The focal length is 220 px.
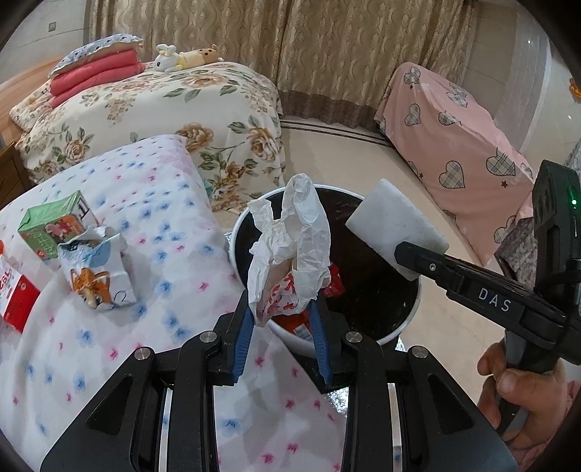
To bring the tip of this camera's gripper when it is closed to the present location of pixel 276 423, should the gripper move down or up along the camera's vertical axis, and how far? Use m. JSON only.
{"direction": "down", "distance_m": 0.071}

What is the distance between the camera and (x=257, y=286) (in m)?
0.100

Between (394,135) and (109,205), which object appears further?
(394,135)

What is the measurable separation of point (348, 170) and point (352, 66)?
1056mm

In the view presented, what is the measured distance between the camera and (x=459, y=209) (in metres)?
1.027

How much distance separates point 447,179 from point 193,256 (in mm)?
1483

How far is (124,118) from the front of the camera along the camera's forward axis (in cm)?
61.8

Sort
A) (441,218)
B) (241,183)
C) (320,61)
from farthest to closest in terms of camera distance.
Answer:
(320,61) > (441,218) > (241,183)

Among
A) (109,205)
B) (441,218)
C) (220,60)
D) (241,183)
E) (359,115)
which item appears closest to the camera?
(109,205)

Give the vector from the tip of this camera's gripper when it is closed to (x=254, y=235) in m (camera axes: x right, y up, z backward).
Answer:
(-0.027, 0.038, -0.116)

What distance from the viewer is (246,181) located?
0.823m

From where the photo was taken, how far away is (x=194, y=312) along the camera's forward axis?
0.136 metres

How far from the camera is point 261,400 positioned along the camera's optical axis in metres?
0.105

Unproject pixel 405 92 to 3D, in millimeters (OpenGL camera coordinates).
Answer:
(997, 1153, -1284)

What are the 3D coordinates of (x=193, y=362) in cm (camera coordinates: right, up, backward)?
(-2.9, -4.2, -6.3)

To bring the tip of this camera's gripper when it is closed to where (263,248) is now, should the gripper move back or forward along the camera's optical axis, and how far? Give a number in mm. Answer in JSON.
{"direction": "back", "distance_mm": 29}

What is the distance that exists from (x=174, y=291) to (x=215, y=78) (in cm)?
84.2

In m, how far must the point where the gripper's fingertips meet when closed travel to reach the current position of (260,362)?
0.043

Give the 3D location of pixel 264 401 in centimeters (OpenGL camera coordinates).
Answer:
(-0.8, -9.4, -10.5)

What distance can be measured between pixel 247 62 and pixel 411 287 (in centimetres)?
190.2

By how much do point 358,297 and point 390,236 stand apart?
0.503 ft

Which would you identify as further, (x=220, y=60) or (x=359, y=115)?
(x=359, y=115)

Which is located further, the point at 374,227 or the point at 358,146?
the point at 358,146

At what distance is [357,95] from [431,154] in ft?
2.900

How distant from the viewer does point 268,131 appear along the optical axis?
73.1cm

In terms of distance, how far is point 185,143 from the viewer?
0.349 m

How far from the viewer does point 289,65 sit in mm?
1397
